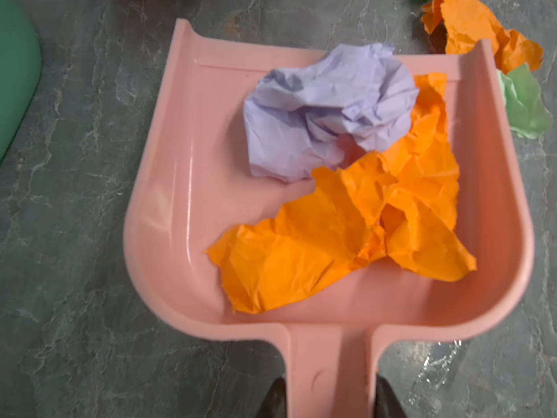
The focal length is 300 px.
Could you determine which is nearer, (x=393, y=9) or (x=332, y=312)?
(x=332, y=312)

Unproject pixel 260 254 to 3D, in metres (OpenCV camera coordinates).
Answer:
(-0.006, 0.016, 0.116)

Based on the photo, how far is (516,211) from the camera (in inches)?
3.59

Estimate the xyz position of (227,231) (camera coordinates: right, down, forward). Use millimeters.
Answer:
(-19, 9, 128)

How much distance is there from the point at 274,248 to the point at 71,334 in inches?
4.68

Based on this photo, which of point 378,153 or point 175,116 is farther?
point 175,116

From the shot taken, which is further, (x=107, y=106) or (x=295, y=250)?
(x=107, y=106)

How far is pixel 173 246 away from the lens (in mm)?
125

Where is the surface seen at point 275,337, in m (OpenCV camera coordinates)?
(0.000, 0.034, 0.084)

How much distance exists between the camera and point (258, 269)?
0.113m

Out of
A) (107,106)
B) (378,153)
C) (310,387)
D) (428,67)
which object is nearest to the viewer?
(310,387)

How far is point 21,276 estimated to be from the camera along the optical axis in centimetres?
17.4

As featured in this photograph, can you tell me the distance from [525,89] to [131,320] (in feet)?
0.843

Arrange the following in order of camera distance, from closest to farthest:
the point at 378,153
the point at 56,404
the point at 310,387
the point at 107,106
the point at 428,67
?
the point at 310,387
the point at 378,153
the point at 428,67
the point at 56,404
the point at 107,106

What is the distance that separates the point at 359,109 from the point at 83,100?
167 millimetres

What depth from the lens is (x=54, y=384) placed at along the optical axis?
0.526 feet

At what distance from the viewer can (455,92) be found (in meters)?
0.131

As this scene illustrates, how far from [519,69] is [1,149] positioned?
0.978ft

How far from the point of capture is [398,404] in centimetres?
6.8

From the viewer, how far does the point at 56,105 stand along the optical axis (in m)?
0.199

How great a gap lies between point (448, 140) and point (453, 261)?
0.189ft

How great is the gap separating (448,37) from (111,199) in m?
0.225

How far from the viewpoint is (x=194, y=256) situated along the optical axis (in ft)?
0.425
